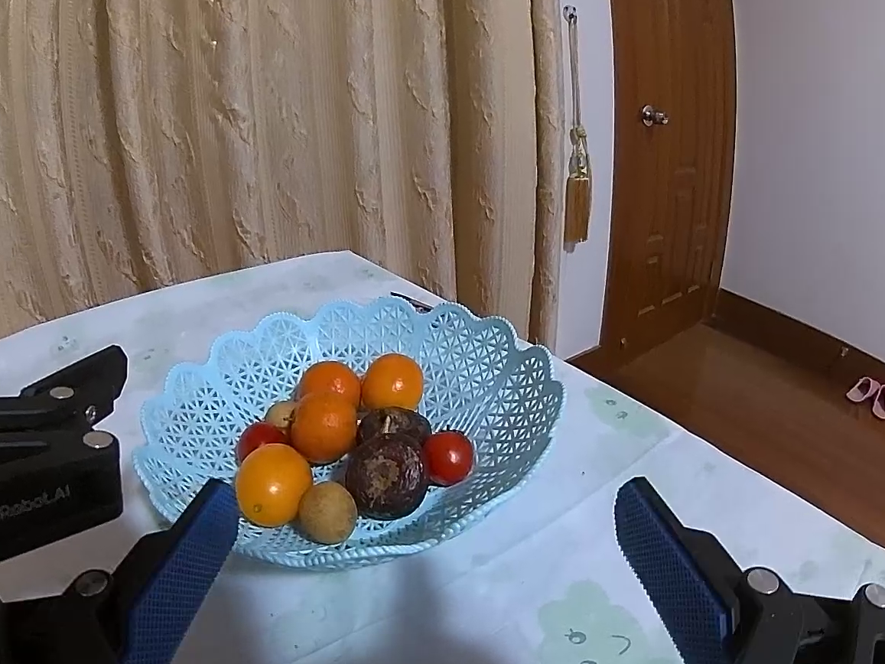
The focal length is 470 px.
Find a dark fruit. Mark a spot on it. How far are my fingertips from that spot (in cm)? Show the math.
Where the fingertips would meet: at (426, 481), depth ~ 12.9 cm
Dark fruit: at (387, 477), depth ~ 21.3 cm
Ahead = object depth - fingertip depth = 21.3 - 12.9 = 8.4 cm
Right of the fingertips ~ -1.7 cm
Down from the fingertips ~ 2.2 cm
Distance = sqrt(ahead**2 + right**2 + down**2) = sqrt(8.4**2 + (-1.7)**2 + 2.2**2) = 8.8 cm
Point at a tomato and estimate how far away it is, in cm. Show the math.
Pixel: (447, 450)
Edge pixels: (448, 431), (448, 485)
Size in pixels = 485 - 431 = 54 px
Real size ~ 2.8 cm
Distance from the camera = focal length * real size / size in pixels = 470 * 2.8 / 54 = 24.4 cm
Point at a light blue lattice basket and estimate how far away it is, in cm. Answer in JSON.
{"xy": [489, 387], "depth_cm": 27.8}
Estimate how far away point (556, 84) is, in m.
0.852
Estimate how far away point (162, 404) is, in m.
0.229
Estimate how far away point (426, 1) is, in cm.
68.9
